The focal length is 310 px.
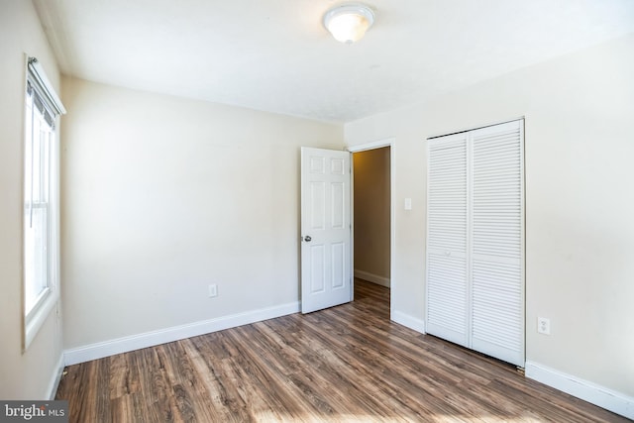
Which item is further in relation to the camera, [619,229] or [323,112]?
[323,112]

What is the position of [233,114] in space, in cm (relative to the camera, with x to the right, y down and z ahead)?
(-91, -105, 331)

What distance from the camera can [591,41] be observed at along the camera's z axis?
1.99 metres

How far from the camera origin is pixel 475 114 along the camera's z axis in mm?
2693

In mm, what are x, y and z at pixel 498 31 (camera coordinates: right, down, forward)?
(1111, -1102, 1865)

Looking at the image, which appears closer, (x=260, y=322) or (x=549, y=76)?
(x=549, y=76)

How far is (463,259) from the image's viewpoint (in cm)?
283

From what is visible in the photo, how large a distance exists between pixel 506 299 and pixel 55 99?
12.1 feet

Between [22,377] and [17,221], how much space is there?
2.50 feet

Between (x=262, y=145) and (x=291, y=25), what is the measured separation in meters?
1.81

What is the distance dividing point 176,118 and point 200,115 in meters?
0.23

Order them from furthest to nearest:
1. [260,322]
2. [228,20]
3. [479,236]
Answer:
1. [260,322]
2. [479,236]
3. [228,20]

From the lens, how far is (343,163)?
13.2 ft

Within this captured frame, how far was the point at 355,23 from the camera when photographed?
5.51 ft

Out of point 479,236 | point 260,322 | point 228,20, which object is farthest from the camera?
point 260,322

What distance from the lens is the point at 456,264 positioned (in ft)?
9.46

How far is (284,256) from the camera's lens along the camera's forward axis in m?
3.72

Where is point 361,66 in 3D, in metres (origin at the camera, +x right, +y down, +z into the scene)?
(0.34, -1.12, 2.37)

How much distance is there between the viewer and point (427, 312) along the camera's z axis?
3127 mm

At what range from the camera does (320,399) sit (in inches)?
82.3

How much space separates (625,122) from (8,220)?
341cm

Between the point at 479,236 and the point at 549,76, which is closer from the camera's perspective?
the point at 549,76

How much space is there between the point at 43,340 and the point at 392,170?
3239 millimetres
